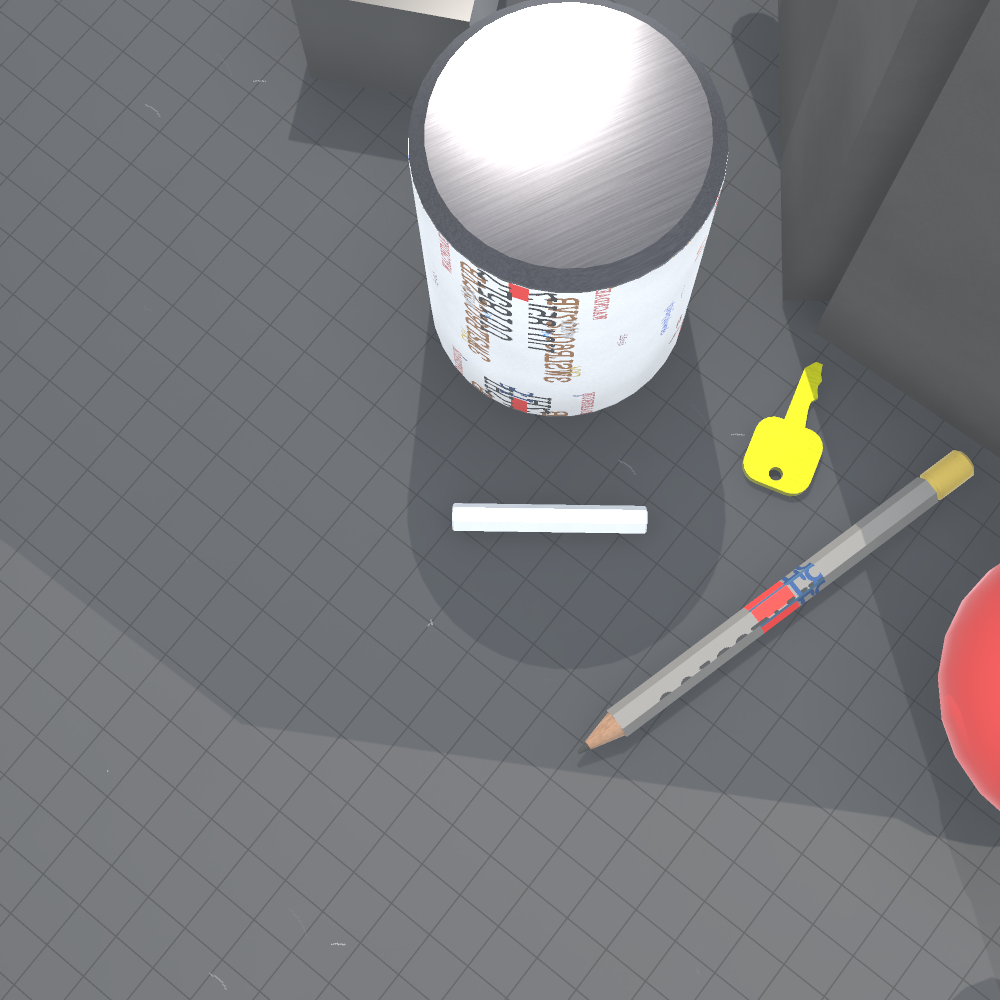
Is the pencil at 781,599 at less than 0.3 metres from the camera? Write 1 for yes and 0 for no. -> 0
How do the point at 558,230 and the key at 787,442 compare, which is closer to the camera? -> The point at 558,230.
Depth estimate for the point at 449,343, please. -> 0.457 metres.
